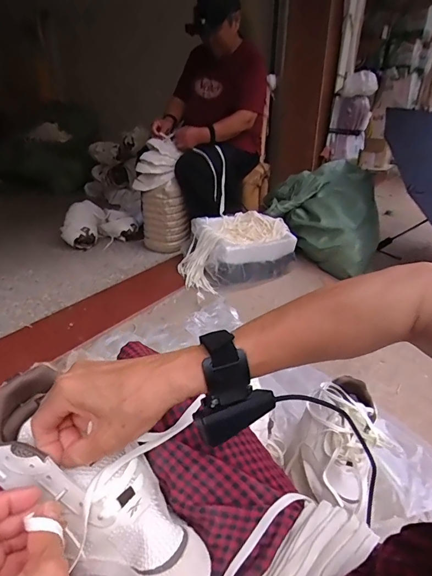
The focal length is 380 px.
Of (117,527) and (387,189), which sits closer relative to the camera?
(117,527)

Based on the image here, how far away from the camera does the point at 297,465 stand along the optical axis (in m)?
0.72

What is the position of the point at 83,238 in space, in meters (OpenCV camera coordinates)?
(-0.555, -0.208, 1.591)

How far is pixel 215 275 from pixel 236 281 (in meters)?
0.08

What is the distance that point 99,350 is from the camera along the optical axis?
1010 millimetres

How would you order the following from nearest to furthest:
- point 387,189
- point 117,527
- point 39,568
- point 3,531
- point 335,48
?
1. point 39,568
2. point 3,531
3. point 117,527
4. point 335,48
5. point 387,189

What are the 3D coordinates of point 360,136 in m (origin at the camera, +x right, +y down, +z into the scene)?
(0.710, -0.748, 1.872)

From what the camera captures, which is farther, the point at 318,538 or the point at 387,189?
the point at 387,189

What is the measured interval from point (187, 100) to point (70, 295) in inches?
36.93

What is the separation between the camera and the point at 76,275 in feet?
4.63

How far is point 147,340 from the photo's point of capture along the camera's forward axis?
1.08 m

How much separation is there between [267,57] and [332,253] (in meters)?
1.02

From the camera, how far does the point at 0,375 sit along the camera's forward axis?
3.044ft

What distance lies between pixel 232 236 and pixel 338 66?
91.4 cm

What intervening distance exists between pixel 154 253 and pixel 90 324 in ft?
1.72

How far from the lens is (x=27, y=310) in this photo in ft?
3.97

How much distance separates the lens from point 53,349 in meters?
1.03

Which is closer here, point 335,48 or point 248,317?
point 248,317

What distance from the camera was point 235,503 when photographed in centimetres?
36.1

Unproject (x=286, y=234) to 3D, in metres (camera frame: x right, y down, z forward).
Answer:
(0.267, -0.202, 1.451)

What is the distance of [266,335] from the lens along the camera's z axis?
304mm

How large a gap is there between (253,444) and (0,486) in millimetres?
242

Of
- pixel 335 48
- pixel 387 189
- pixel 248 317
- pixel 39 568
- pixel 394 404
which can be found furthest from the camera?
pixel 387 189
